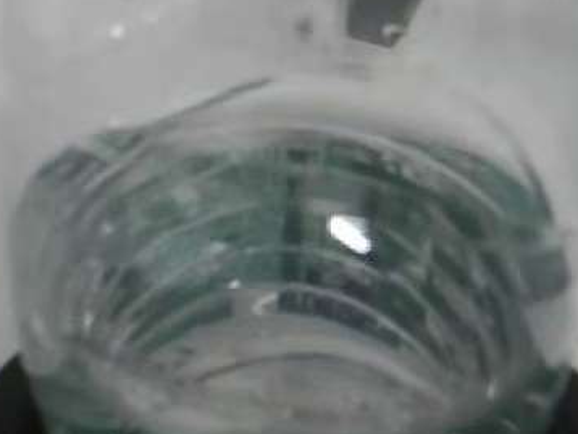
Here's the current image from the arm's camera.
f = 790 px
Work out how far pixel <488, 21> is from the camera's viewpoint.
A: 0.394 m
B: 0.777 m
A
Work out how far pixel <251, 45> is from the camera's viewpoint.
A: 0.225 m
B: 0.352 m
B
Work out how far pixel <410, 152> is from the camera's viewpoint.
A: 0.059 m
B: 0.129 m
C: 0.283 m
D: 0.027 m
C
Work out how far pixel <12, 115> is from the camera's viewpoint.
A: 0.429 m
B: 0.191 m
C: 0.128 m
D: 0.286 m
D
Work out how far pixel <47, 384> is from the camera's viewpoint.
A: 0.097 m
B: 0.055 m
A
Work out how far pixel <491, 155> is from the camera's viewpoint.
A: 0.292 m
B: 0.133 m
A
